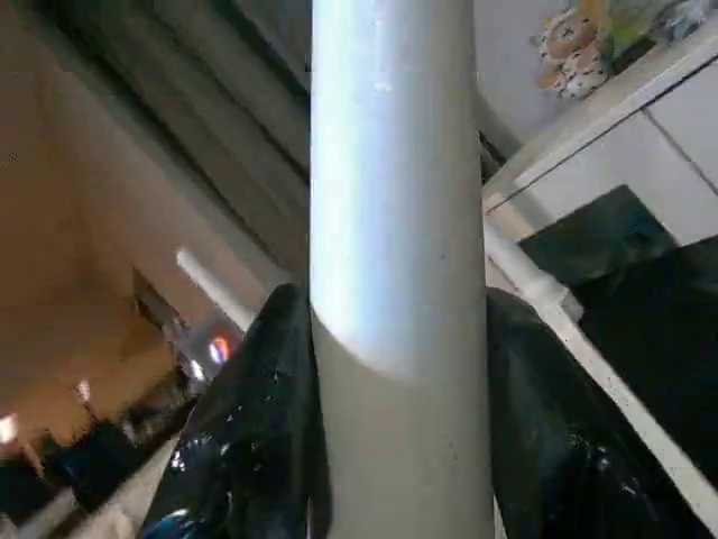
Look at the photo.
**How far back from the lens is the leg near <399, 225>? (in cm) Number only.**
8.7

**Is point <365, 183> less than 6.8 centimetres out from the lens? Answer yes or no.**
No

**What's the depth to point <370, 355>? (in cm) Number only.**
8.4

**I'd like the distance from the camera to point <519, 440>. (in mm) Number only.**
78

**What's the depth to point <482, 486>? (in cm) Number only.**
8.4

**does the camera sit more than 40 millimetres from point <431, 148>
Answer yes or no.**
Yes

